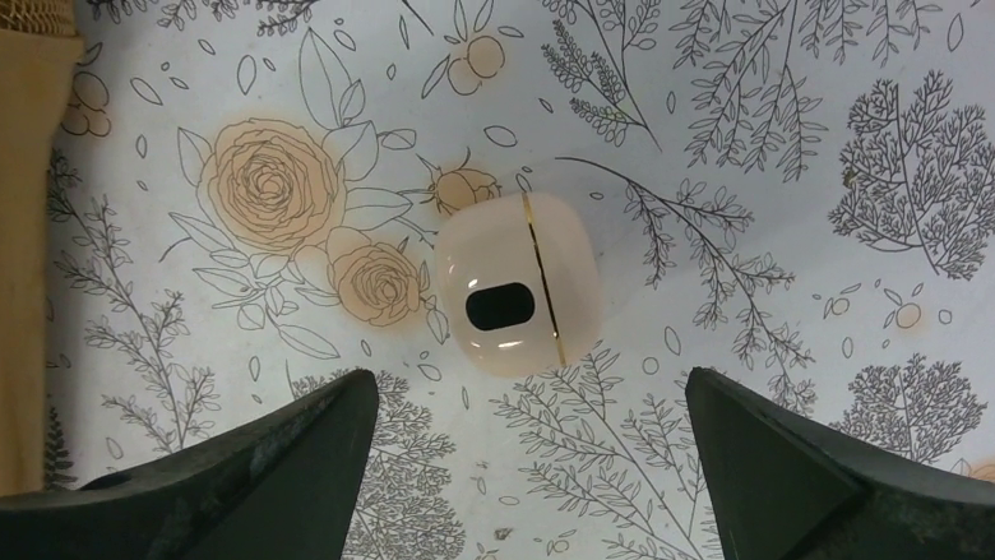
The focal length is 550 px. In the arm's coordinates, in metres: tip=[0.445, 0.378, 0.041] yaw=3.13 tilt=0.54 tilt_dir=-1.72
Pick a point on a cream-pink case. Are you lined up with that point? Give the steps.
Cream-pink case: at (515, 267)
Spot straight below the gripper: (528, 360)
Gap right in the picture: about -0.003 m
Gap up in the picture: about 0.029 m
Picture right, in the arm's axes = (cos(yaw), sin(yaw)) = (cos(3.13), sin(3.13)) = (-1.000, 0.012)
Picture up, in the arm's axes = (-sin(yaw), cos(yaw)) = (-0.012, -1.000)
Move = gap right * picture right + gap up * picture up = -0.003 * (-1.000, 0.012) + 0.029 * (-0.012, -1.000) = (0.003, -0.029) m
New position = tip + move = (0.445, 0.378) + (0.003, -0.029) = (0.448, 0.349) m
Distance to move = sqrt(0.003^2 + (-0.029)^2) = 0.029 m
Lined up (within 0.02 m)? 0.029 >= 0.02, so no
